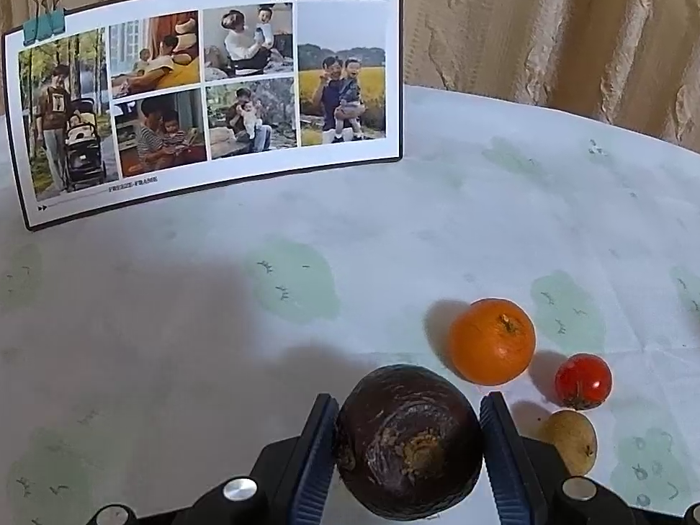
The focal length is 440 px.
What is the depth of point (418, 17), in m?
0.54
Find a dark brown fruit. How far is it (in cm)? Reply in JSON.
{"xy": [407, 435], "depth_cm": 10.5}
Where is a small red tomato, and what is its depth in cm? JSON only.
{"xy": [584, 380], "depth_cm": 18.3}
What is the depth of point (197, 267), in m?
0.23
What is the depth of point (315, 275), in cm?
23.4
